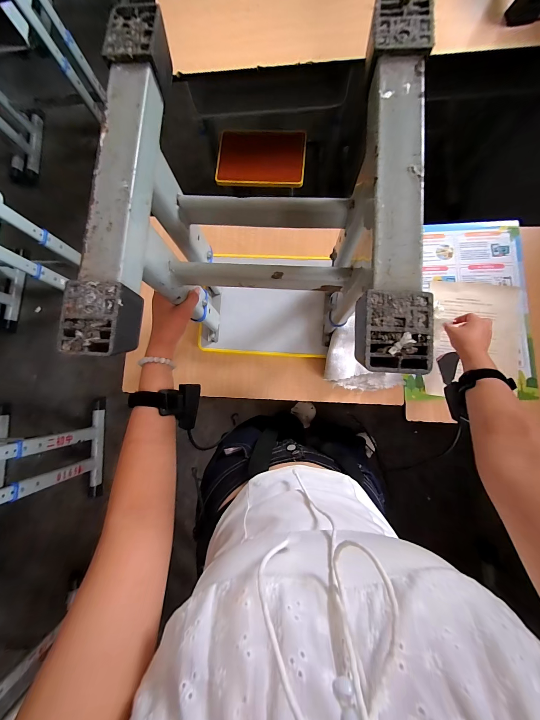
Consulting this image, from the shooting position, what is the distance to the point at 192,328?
63.6cm

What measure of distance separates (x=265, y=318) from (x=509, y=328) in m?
0.541

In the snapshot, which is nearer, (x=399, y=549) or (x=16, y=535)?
(x=399, y=549)

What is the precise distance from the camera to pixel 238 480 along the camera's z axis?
1.371 ft

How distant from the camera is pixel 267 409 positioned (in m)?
1.267

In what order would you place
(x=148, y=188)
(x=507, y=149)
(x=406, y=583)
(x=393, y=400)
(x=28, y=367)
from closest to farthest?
(x=406, y=583)
(x=148, y=188)
(x=393, y=400)
(x=507, y=149)
(x=28, y=367)

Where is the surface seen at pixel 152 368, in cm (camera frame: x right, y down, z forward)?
(-16.7, 1.0, 38.2)

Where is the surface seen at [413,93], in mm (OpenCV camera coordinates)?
(125, -235, 235)

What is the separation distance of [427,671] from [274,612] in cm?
8.7

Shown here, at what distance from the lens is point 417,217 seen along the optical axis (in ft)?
0.740

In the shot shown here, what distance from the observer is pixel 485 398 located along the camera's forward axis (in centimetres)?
38.9

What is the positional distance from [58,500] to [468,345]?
1737mm

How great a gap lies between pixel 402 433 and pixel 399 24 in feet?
4.512

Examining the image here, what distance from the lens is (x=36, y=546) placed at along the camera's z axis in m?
1.281

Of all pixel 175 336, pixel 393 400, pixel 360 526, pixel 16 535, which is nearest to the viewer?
pixel 360 526

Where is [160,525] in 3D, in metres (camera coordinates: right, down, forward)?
(-0.123, 0.183, 0.307)

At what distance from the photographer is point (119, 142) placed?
24.3cm

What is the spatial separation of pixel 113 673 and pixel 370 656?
0.548ft

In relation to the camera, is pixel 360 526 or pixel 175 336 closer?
pixel 360 526

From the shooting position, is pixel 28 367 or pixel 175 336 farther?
pixel 28 367

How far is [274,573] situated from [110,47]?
0.482 meters

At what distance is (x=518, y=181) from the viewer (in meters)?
1.095

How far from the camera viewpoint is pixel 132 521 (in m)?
0.295
